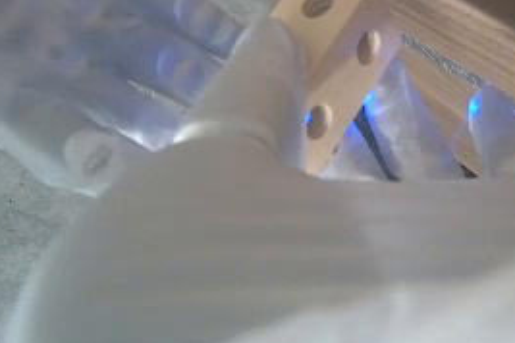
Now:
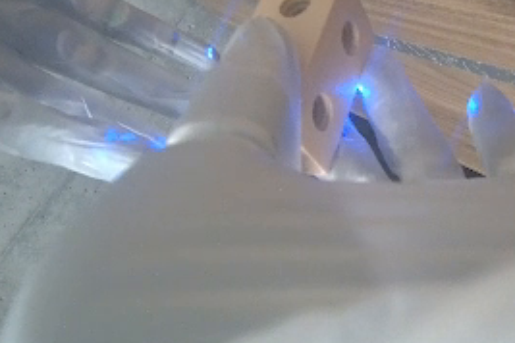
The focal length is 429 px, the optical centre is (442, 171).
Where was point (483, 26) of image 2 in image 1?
[497, 52]
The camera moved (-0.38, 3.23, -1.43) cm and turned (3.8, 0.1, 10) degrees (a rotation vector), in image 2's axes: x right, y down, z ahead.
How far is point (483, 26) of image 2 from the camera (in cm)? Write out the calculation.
Match in image 1: (497, 52)
Lens distortion: small, but non-square pixels can throw off triangulation
Estimated depth ≈ 26.9 cm
